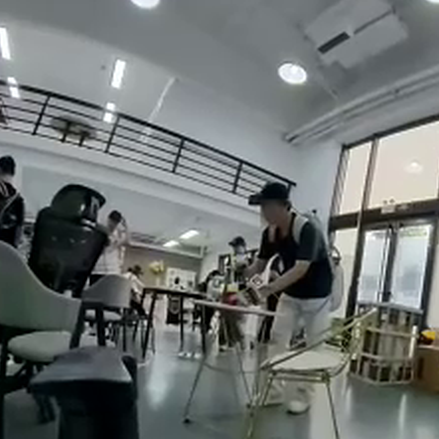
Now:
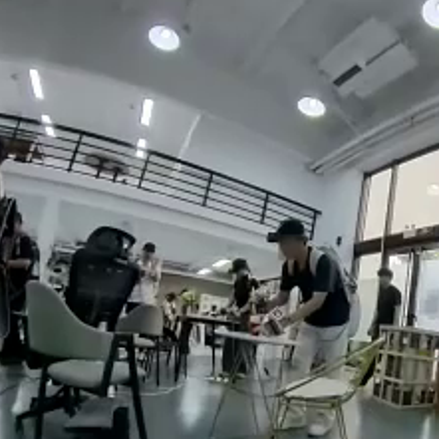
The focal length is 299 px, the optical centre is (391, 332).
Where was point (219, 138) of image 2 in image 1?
[192, 103]
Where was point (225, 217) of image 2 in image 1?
[196, 185]
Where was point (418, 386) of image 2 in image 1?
[395, 362]
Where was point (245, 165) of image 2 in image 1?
[218, 133]
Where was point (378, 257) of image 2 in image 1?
[354, 232]
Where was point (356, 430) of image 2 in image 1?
[345, 405]
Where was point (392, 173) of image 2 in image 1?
[371, 147]
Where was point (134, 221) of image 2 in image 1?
[100, 188]
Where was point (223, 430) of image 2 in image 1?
[199, 407]
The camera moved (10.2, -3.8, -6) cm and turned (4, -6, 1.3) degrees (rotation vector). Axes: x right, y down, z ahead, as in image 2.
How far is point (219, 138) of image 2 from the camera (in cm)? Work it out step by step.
Match in image 1: (192, 103)
Lens distortion: too large to triangulate
Depth by eye ≈ 506.1 cm
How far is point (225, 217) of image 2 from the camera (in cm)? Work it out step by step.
Match in image 1: (196, 185)
Lens distortion: too large to triangulate
Depth by eye ≈ 500.6 cm
